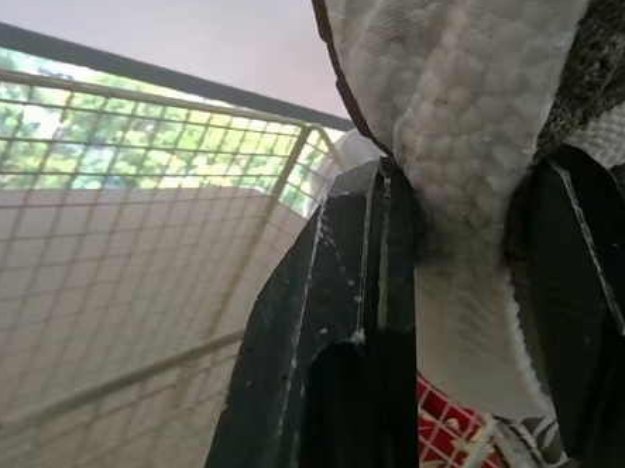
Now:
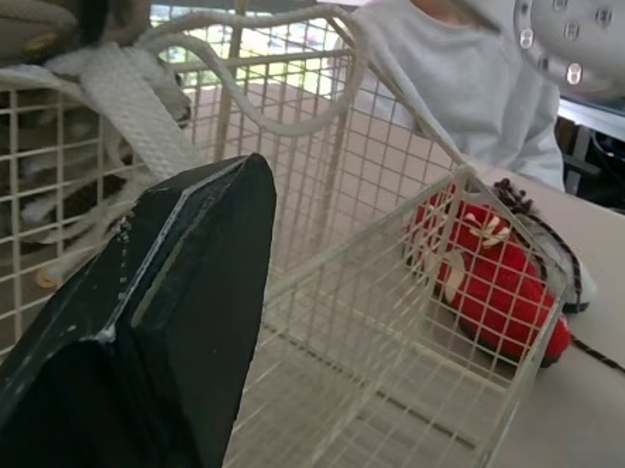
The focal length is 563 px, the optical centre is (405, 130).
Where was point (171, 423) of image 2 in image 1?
on the gripper
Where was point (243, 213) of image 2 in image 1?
on the gripper
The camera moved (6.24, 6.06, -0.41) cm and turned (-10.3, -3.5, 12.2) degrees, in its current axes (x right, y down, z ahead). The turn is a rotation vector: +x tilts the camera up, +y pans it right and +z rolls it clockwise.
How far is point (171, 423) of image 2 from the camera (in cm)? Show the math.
Same point in image 1: it moves with the camera, so can't triangulate
Depth ≈ 6.0 cm
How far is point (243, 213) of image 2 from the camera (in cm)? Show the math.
Same point in image 1: it moves with the camera, so can't triangulate
Depth ≈ 8.0 cm
